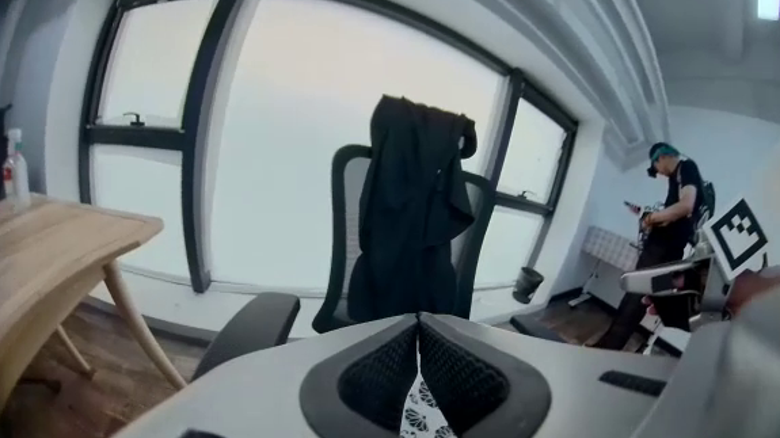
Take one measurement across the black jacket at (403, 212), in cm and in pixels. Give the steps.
Real span ≈ 32.4 cm
Edge pixels: (360, 207), (472, 221)
Apparent span = √((472 - 360)² + (221 - 207)²) = 113 px
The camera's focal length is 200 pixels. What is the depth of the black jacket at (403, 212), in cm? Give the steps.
Distance from the camera = focal length × real span / apparent span = 200 × 32.4 / 113 = 57.3 cm
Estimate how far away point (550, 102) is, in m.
1.27
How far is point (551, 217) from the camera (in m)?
1.65
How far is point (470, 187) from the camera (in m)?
0.64
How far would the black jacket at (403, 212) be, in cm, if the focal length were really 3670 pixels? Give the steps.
Distance from the camera = focal length × real span / apparent span = 3670 × 32.4 / 113 = 1052.3 cm
